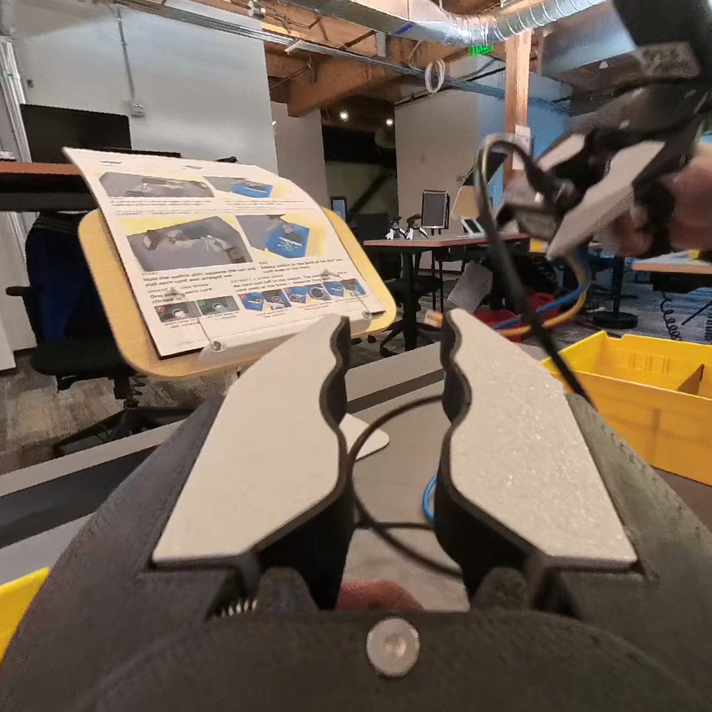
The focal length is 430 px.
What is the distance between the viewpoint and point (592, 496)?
0.220 ft

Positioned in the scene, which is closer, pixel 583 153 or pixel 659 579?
pixel 659 579

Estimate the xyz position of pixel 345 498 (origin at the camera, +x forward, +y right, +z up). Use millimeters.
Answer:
(72, -1, -24)

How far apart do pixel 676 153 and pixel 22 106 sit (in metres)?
1.91

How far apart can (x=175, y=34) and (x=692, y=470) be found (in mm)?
5275

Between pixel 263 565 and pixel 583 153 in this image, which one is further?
pixel 583 153

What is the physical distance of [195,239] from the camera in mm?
531

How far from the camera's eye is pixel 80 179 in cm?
152.1

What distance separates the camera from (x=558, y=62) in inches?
162.83

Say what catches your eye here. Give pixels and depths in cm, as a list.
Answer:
- switch [528, 217]: 29.2 cm

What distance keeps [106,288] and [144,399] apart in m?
2.56

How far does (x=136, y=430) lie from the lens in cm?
203.7

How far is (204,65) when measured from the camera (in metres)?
4.34

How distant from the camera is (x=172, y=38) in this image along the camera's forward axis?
414.8 cm

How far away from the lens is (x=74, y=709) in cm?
5.1

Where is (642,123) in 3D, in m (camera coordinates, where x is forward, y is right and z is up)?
(0.270, 0.197, 0.158)

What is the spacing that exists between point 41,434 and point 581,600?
2.87 m
